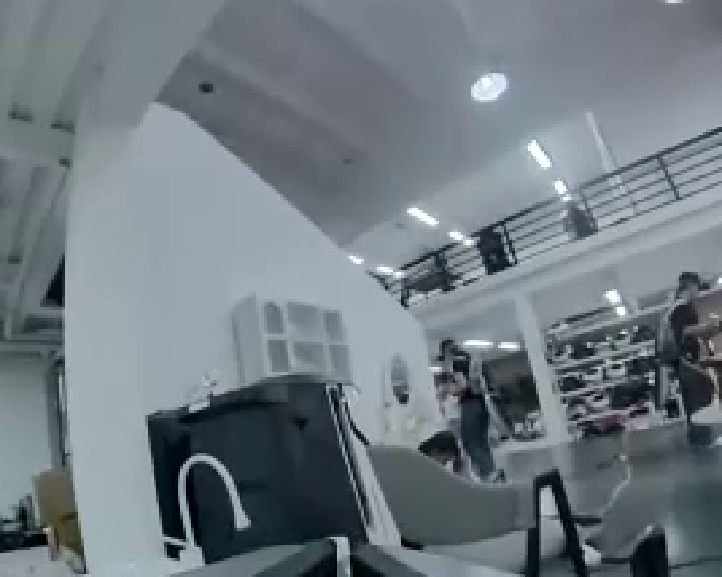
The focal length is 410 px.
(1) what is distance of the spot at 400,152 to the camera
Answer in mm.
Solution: About 6042 millimetres from the camera.
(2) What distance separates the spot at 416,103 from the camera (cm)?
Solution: The spot at 416,103 sits about 543.5 centimetres away.
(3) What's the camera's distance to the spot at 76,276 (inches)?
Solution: It's 54.6 inches away.
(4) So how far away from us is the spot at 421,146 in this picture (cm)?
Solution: Roughly 597.4 centimetres.
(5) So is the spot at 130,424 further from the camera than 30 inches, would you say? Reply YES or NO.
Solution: YES
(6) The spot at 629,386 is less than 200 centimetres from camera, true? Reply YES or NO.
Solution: NO
